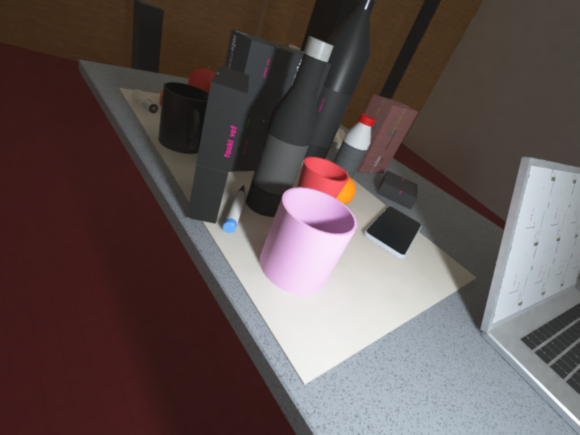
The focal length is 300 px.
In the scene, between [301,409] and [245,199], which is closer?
[301,409]

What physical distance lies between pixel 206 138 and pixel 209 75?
1.535 ft

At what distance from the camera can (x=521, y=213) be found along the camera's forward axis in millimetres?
357

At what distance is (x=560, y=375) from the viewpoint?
357 mm

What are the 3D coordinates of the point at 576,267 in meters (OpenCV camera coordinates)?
(0.521, 0.090, 0.547)

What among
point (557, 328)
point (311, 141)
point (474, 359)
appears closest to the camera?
point (474, 359)

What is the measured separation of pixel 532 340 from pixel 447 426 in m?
0.216

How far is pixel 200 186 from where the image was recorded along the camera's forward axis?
13.96 inches

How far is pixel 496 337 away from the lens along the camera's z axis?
0.376 meters

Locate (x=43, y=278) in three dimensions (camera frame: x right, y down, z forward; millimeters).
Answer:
(-850, 211, 1036)

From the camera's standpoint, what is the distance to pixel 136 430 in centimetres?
79.1

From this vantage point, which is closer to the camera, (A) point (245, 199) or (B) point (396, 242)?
(A) point (245, 199)

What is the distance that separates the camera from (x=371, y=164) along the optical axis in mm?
733

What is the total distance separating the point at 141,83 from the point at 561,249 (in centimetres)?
91.1

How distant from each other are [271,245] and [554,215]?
0.402 metres

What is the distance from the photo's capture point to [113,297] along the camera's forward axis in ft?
3.495

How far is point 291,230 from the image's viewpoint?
0.300 metres

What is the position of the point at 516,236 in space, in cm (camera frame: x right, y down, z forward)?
(27.4, 2.3, 36.3)

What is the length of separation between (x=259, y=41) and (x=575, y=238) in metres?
0.592

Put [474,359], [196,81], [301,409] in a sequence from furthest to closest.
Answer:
[196,81]
[474,359]
[301,409]

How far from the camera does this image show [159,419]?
2.707 feet

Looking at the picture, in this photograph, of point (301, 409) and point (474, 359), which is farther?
point (474, 359)

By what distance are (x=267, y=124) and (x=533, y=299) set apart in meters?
0.490
